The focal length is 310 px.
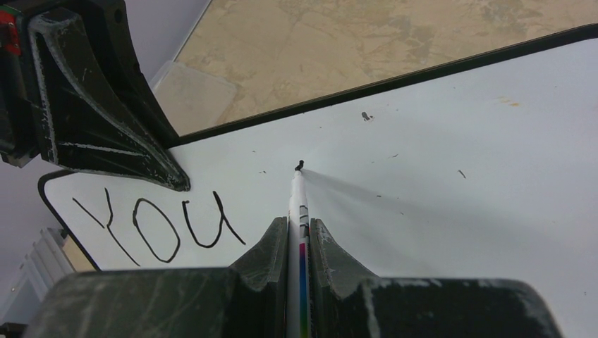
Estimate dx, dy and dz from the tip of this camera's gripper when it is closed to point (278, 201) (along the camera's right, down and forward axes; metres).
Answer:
(-0.016, -0.007, 0.059)

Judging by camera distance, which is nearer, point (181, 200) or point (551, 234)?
point (551, 234)

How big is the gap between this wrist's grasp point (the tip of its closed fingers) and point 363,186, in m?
0.057

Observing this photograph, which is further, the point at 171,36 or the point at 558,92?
the point at 171,36

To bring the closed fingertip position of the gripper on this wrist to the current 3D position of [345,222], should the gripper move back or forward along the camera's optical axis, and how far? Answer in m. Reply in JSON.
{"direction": "forward", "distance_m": 0.054}

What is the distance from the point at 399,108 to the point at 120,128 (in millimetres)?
160

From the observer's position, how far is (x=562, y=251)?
0.173 m

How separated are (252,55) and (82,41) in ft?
1.288

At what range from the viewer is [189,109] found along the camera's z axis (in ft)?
1.795

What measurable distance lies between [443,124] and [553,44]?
55 millimetres

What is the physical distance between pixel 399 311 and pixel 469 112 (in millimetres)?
149

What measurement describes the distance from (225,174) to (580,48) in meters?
0.198

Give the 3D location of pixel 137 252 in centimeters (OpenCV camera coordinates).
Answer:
(-14.7, 7.0, 26.8)

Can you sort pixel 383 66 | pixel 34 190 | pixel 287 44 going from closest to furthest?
pixel 383 66, pixel 287 44, pixel 34 190

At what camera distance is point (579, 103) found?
14.0 centimetres

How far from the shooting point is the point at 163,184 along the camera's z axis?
0.216 m

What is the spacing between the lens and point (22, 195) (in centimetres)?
57.1

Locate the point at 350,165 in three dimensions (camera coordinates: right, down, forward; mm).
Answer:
(28, -5, 183)

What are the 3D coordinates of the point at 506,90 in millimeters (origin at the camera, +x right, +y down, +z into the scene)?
(97, -40, 145)

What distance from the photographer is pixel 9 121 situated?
16.3 cm

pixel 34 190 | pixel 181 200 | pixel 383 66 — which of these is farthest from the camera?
pixel 34 190

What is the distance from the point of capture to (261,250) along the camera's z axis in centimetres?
9.7

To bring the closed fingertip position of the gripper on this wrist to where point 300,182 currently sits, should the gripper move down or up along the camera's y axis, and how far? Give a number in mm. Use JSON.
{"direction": "up", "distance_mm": 21}

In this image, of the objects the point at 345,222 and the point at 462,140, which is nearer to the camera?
the point at 462,140

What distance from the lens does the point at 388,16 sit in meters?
0.429

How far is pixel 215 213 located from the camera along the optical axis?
0.744ft

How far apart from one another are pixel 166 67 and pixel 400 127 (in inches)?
22.96
